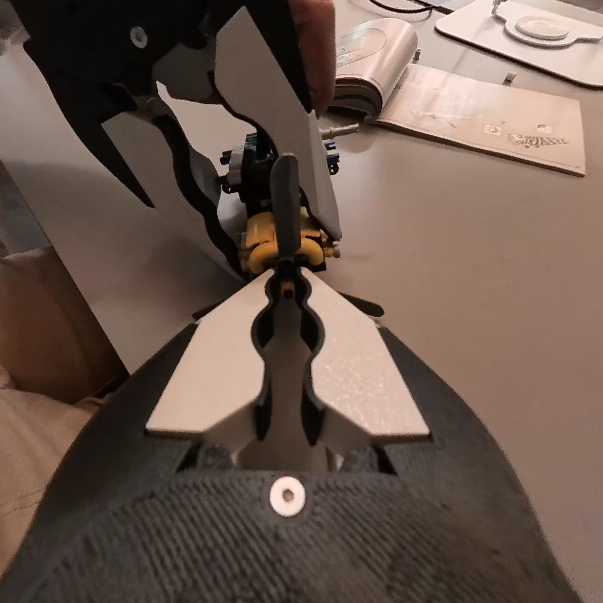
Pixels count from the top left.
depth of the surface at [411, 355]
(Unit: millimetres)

Depth: 86 millimetres.

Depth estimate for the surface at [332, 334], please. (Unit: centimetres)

Roughly 9.2 centimetres from the viewpoint.

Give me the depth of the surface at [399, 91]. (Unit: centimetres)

Around 31.0 centimetres.

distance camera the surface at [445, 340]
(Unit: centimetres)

Around 18.4 centimetres.

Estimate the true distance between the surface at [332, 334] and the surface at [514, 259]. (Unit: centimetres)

About 19.3 centimetres, straight-line.

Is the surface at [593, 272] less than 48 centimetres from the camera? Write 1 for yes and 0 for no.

1

